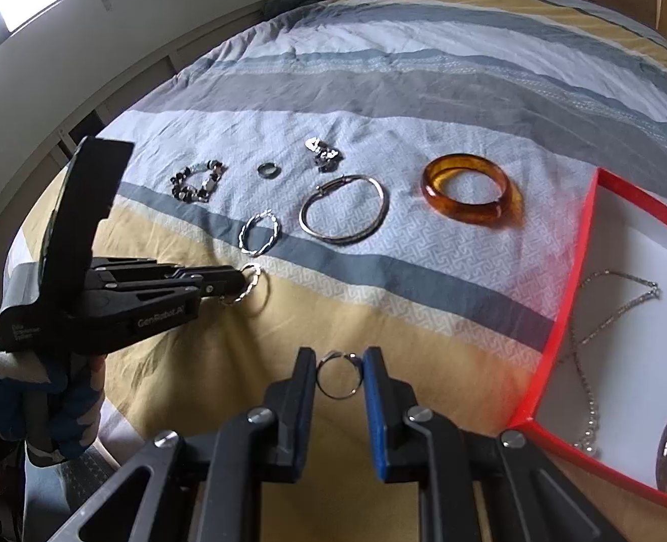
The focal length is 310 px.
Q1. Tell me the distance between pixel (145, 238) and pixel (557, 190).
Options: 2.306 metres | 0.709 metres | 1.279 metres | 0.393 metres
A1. 0.393 metres

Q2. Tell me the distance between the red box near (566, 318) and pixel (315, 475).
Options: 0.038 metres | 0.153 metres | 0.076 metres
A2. 0.153 metres

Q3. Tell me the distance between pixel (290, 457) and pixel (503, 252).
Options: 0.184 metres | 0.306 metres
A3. 0.184 metres

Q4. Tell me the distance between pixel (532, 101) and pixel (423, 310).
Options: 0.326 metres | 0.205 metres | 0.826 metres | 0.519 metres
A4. 0.326 metres

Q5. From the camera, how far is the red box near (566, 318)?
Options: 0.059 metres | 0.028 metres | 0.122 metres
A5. 0.122 metres

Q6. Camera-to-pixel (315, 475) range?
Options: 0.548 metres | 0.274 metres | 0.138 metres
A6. 0.138 metres

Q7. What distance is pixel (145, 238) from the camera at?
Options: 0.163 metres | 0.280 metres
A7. 0.280 metres

